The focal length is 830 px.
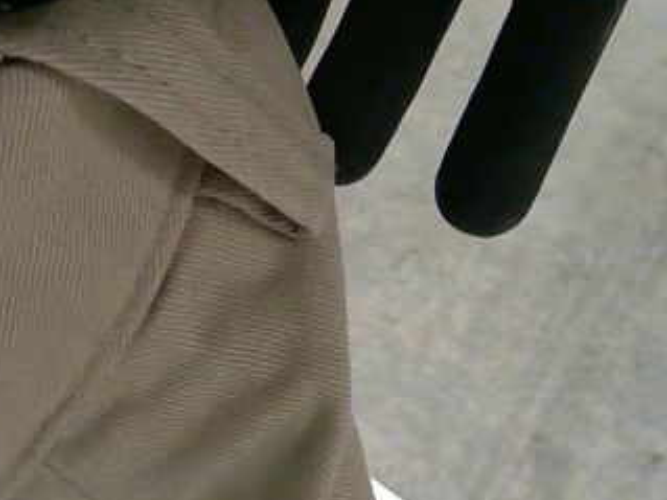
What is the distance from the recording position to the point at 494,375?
30.18 inches

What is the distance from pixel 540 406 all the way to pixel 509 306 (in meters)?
0.089

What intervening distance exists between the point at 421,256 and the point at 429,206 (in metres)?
0.049

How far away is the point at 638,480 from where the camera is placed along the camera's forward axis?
27.74 inches

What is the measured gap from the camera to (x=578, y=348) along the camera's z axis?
0.733 meters

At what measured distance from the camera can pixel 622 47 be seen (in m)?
0.733

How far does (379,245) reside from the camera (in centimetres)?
82.7

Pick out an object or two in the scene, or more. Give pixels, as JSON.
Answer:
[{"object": "cloth", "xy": [28, 342]}]

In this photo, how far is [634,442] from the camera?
2.323ft

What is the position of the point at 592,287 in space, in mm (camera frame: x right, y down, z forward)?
(216, 31, 731)

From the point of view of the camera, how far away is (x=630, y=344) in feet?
2.342

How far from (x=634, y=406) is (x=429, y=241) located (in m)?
0.223

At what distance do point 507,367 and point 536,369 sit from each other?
2.5 cm

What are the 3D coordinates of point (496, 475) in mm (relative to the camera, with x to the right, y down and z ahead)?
(141, 198, 759)

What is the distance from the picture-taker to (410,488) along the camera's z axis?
797mm
